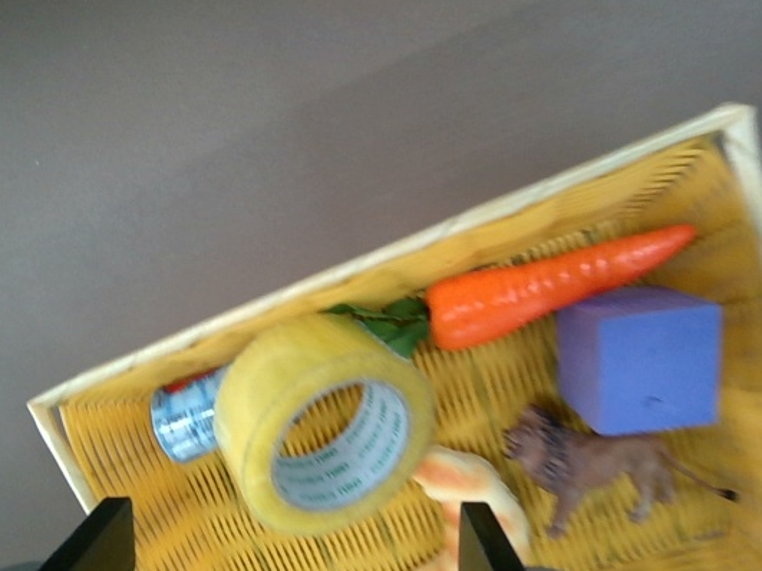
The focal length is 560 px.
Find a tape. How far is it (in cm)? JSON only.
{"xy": [316, 492], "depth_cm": 30.8}
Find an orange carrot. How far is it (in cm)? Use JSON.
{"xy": [480, 306], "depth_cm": 29.9}
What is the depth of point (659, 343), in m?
0.272
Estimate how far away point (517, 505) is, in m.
0.338
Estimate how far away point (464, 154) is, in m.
0.320
